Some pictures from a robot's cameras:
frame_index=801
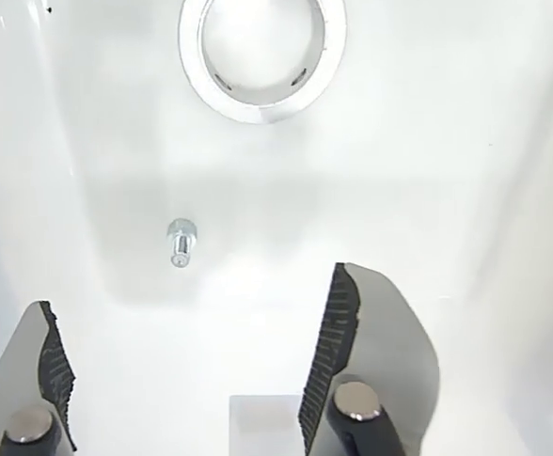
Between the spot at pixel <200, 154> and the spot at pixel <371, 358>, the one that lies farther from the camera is the spot at pixel <200, 154>.
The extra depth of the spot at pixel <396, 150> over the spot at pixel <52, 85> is 0.03 metres.
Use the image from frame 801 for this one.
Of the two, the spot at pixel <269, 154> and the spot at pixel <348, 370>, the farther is the spot at pixel <269, 154>.
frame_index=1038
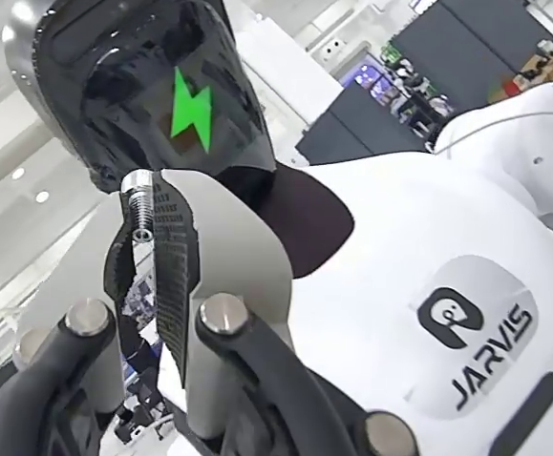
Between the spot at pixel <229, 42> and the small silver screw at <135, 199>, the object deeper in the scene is the spot at pixel <229, 42>.
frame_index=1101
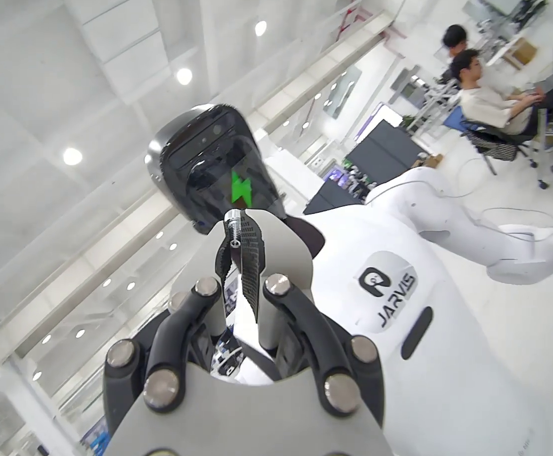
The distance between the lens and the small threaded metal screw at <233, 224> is 0.13 metres.
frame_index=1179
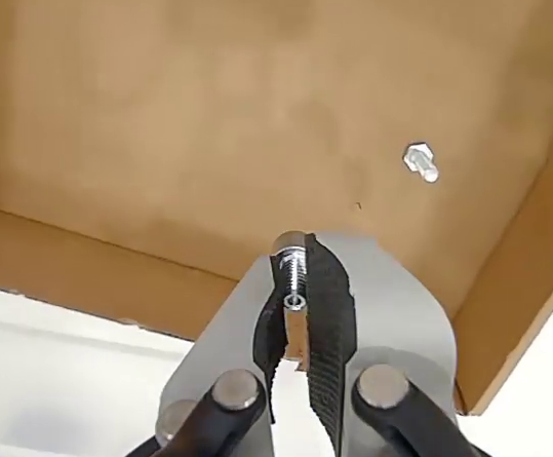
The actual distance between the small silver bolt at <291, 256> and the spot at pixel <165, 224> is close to 0.17 metres.
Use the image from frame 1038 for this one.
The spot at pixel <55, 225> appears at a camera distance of 5.16 metres.
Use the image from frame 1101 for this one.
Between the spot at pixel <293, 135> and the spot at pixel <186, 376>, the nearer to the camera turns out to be the spot at pixel <186, 376>.
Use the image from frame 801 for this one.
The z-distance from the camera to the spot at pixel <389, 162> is 0.18 metres.
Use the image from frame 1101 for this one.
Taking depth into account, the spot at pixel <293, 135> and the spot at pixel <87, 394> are 7.40 metres apart.
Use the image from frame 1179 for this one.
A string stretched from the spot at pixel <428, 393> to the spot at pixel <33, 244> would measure 0.24 metres.
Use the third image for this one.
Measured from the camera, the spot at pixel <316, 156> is 5.97 metres away.
